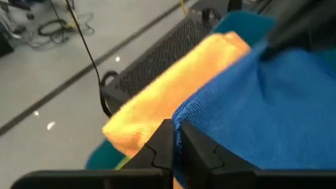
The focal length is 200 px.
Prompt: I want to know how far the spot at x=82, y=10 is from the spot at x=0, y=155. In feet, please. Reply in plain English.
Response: My estimate is 6.0 ft.

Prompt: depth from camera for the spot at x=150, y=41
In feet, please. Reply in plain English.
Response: About 6.2 ft.

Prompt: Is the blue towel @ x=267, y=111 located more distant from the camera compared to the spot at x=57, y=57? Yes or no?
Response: No

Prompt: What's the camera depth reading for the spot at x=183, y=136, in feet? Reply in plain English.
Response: 0.3 ft.

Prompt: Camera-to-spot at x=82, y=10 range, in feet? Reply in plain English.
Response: Maybe 7.8 ft.

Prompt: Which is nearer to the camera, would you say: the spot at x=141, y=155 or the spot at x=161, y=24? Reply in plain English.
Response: Closer: the spot at x=141, y=155

